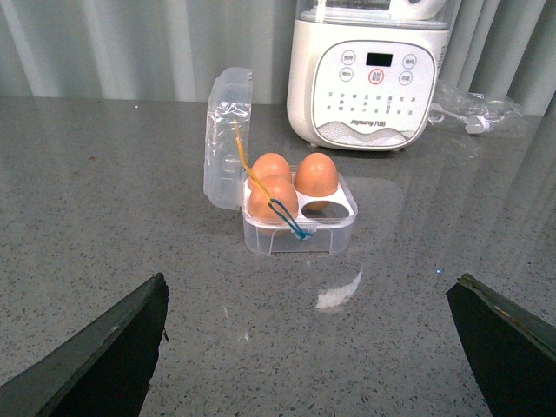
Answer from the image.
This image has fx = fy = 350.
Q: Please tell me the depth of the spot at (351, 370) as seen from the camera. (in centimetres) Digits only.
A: 21.2
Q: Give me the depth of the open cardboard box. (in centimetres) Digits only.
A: not in the image
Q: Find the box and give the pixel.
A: (287, 243)
